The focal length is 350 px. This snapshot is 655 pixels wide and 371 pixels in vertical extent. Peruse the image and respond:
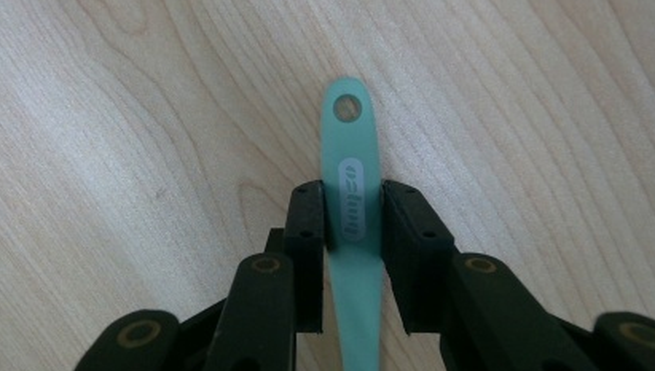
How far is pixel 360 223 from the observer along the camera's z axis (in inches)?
3.52

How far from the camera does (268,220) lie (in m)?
0.111

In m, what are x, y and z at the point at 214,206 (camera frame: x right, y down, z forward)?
(-0.036, 0.007, 0.111)

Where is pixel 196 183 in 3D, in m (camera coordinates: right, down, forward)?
(-0.042, -0.001, 0.109)

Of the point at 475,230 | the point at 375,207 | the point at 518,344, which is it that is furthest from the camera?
the point at 475,230

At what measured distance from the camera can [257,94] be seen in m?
0.104

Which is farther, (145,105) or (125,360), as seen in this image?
(145,105)

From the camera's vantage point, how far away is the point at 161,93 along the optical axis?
104 millimetres

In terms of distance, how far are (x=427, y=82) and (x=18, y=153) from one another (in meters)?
0.130

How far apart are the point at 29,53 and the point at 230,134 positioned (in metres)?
0.064

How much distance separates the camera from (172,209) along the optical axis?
0.111 meters

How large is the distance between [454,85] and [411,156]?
24mm

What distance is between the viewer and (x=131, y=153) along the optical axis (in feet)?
0.354

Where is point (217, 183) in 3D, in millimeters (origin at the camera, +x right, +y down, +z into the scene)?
(-35, -1, 109)

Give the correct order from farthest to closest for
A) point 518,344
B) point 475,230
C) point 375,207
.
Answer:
point 475,230, point 375,207, point 518,344

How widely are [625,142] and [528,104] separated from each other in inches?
1.27

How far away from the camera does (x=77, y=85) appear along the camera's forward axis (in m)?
0.104

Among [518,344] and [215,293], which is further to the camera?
[215,293]

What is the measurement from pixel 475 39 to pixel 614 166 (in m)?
0.058

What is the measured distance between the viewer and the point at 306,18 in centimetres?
10.0

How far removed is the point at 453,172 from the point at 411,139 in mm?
17

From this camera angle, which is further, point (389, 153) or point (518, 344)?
point (389, 153)

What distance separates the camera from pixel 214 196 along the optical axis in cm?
11.0
